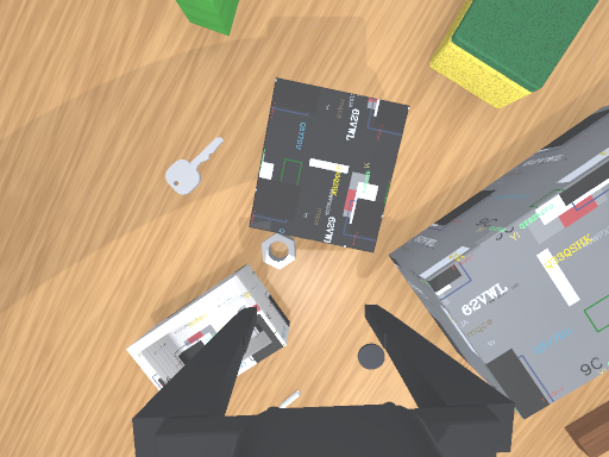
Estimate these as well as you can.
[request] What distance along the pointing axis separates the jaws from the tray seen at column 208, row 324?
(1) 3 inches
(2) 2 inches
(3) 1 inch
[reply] 2
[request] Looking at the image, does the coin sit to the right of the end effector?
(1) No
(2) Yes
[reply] 2
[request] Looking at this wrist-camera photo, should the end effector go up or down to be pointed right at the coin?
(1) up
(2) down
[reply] 2
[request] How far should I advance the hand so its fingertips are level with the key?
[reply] 2 inches
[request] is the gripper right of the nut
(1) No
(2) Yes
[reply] 2
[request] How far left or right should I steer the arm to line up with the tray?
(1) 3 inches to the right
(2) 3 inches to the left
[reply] 2
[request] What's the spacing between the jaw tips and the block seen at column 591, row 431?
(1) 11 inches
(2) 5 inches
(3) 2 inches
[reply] 1
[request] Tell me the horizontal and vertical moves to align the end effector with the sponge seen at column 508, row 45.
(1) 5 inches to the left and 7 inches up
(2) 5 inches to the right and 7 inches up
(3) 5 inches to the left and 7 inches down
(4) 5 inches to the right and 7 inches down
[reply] 2
